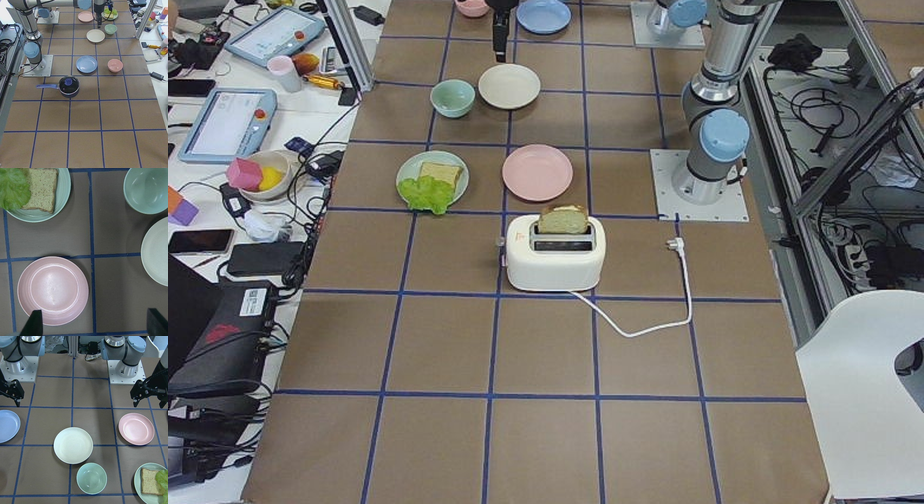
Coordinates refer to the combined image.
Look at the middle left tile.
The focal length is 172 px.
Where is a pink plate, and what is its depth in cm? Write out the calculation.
Pixel: (53, 290)
Edge pixels: (22, 272), (84, 308)
Size in the image = sqrt((84 - 22)^2 + (308 - 272)^2) = 72 px
Actual size: about 20.5 cm
Distance from the camera = focal length * actual size / size in the image = 172 * 20.5 / 72 = 49.0 cm
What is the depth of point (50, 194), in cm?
46.0
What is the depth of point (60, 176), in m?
0.47
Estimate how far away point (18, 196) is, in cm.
45.0
